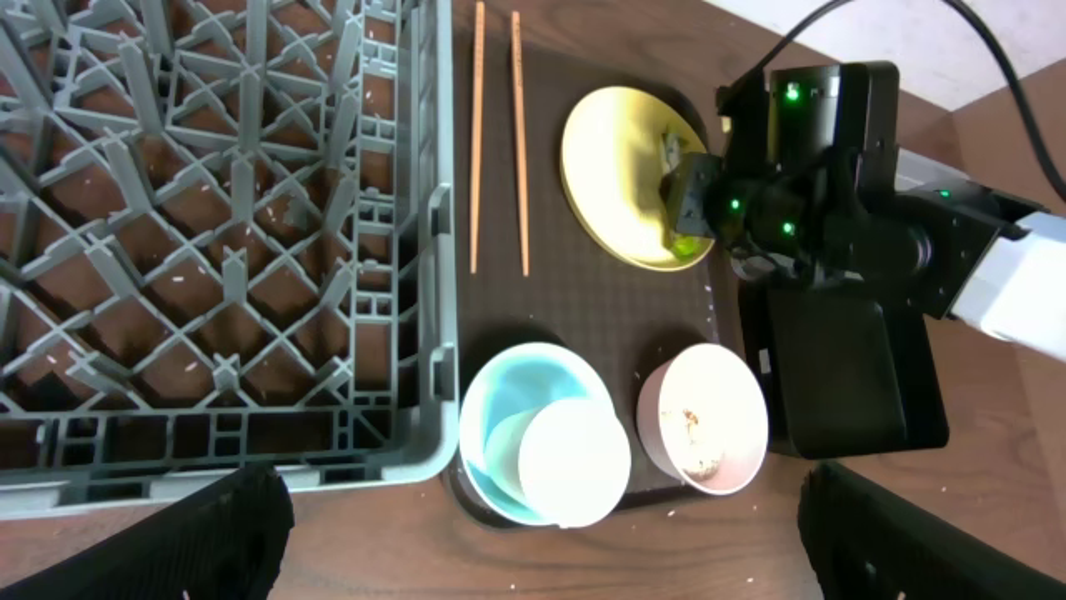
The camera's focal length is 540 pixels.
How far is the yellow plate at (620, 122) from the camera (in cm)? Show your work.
Real size ≈ 17.6 cm
Edge pixels: (629, 89), (639, 266)
Apparent size = sqrt((639 - 629)^2 + (266 - 89)^2) = 177 px
Depth = focal length * real size / apparent size = 540 * 17.6 / 177 = 53.7 cm
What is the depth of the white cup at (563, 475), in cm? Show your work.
Real size ≈ 7.3 cm
Edge pixels: (541, 409), (580, 526)
Apparent size = sqrt((580 - 541)^2 + (526 - 409)^2) = 123 px
Depth = focal length * real size / apparent size = 540 * 7.3 / 123 = 32.0 cm
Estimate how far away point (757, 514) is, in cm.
50.1
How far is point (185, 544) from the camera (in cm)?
7.2
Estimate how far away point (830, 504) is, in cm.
8.7
